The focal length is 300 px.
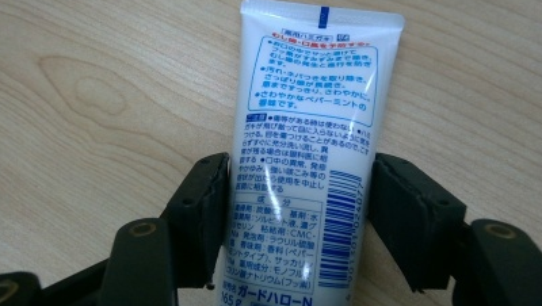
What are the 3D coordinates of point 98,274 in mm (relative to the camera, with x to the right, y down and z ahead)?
(-37, 26, 63)

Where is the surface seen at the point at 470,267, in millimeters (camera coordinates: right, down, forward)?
(42, 24, 60)

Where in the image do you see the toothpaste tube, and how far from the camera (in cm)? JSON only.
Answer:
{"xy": [306, 149], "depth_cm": 8.7}

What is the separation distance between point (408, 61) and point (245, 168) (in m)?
0.079

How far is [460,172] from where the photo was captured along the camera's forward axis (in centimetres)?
10.8

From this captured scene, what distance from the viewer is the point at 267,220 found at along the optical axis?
8.3 centimetres

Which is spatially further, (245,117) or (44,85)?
(44,85)

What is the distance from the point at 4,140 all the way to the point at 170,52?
0.078m

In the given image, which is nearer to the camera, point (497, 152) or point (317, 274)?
point (317, 274)

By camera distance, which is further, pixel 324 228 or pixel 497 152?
pixel 497 152

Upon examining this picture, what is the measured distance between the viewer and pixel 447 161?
109 millimetres

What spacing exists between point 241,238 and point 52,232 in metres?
0.088

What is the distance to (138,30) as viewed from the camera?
125 mm

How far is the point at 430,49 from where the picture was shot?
11.5 centimetres

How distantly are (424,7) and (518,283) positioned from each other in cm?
10.7

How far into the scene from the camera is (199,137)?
117mm

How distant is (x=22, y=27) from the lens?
5.07 inches

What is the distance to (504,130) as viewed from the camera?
0.358ft
